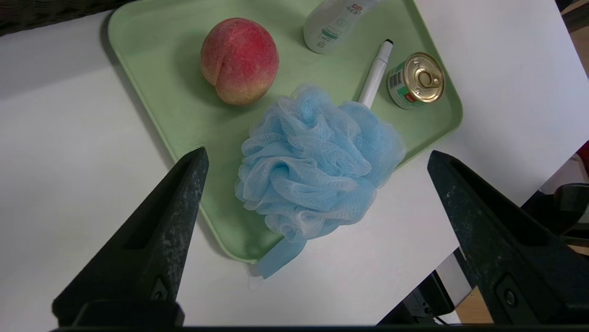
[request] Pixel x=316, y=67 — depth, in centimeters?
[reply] Approx. 35 cm.
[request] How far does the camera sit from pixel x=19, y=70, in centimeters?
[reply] Approx. 24 cm.
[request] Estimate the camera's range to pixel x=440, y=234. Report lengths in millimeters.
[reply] Approx. 388 mm.
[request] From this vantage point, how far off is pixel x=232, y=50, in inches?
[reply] Approx. 9 in.
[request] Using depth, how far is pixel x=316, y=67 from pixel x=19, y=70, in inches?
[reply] Approx. 11 in.
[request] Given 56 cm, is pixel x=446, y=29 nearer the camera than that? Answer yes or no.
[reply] Yes.
